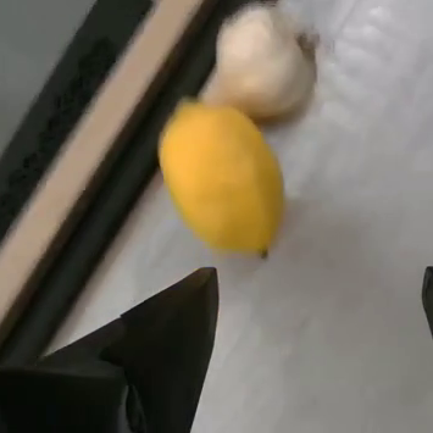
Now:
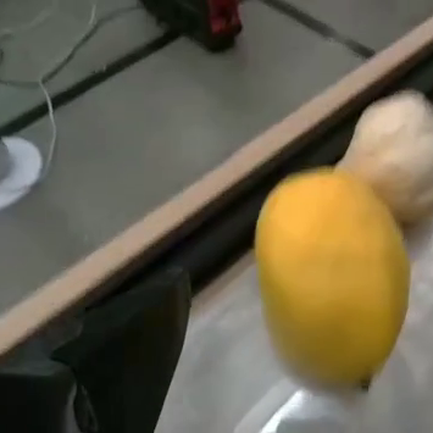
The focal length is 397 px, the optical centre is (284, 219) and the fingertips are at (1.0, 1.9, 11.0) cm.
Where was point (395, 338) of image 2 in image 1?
[279, 220]
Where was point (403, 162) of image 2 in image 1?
[265, 79]
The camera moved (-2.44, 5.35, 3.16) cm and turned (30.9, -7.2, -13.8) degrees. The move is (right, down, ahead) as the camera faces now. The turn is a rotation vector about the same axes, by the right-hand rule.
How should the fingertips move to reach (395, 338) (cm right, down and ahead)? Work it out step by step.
Match in image 1: (279, 220)
Lens distortion: small
Corrected for the turn = (279, 220) rotated by (-30.9, 7.2, 13.8) degrees = (304, 462)
Parallax in y = 462 - 338 = 124 px
Pixels from centre = 462 - 219 = 243 px
Depth = (focal length × move down - pixels from centre × move ahead) / parallax = (397 × 5.35 - 243 × 3.16) / 124 = (2123.95 - 767.88) / 124 = 1356.07 / 124 = 10.9 cm
Right of the camera = (x - centre x) × depth / focal length = (395 - 284) × 10.9 / 397 = 3.0 cm
Down from the camera = (y - centre y) × depth / focal length = (338 - 219) × 10.9 / 397 = 3.3 cm
From the fingertips = (right, down, depth) - fingertips = (3.0, 3.3, 10.9) - (1.0, 1.9, 11.0) = (2.0, 1.4, -0.1) cm
Is that point where the fingertips would close? maybe
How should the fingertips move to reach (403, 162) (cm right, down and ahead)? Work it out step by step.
Match in image 1: (265, 79)
Lens distortion: small
Corrected for the turn = (265, 79) rotated by (-30.9, 7.2, 13.8) degrees = (323, 303)
Parallax in y = 303 - 162 = 141 px
Pixels from centre = 303 - 219 = 84 px
Depth = (focal length × move down - pixels from centre × move ahead) / parallax = (397 × 5.35 - 84 × 3.16) / 141 = (2123.95 - 265.44) / 141 = 1858.51 / 141 = 13.2 cm
Right of the camera = (x - centre x) × depth / focal length = (403 - 284) × 13.2 / 397 = 4.0 cm
Down from the camera = (y - centre y) × depth / focal length = (162 - 219) × 13.2 / 397 = -1.9 cm
From the fingertips = (right, down, depth) - fingertips = (4.0, -1.9, 13.2) - (1.0, 1.9, 11.0) = (3.0, -3.8, 2.2) cm
Is that point where the fingertips would close? no
